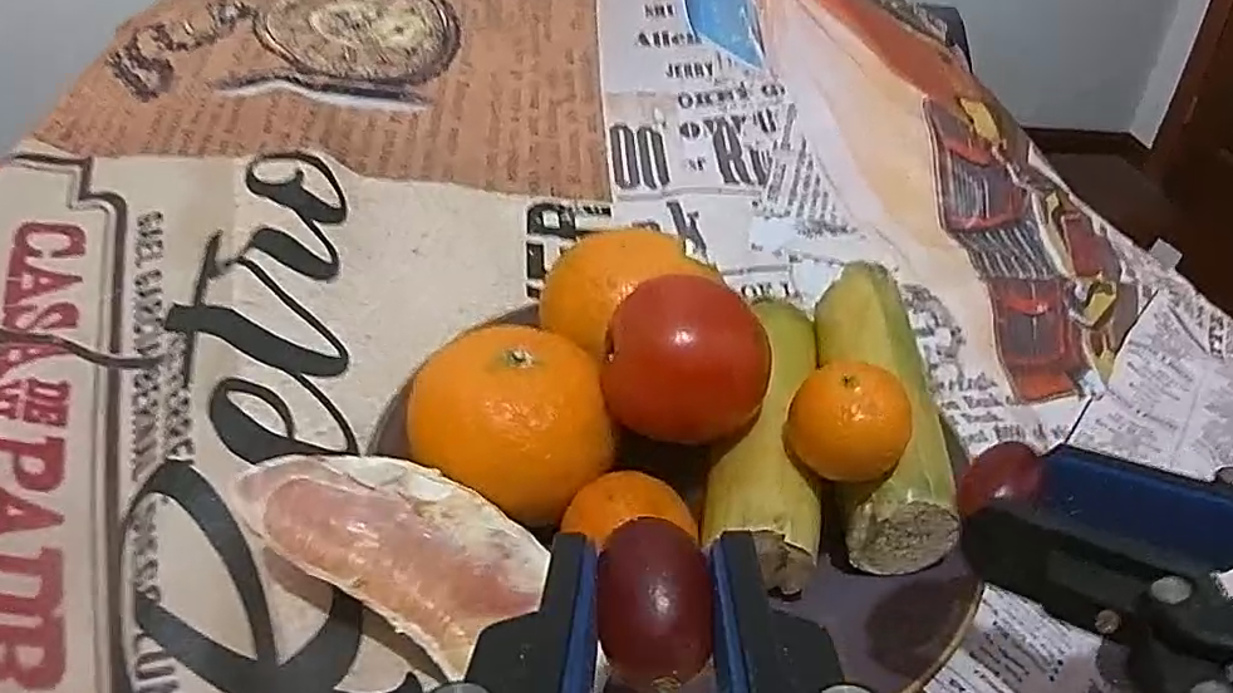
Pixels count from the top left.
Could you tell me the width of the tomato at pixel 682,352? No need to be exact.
Approx. 44 mm.
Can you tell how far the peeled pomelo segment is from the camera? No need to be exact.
Approx. 178 mm.
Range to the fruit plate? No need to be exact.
Approx. 199 mm.
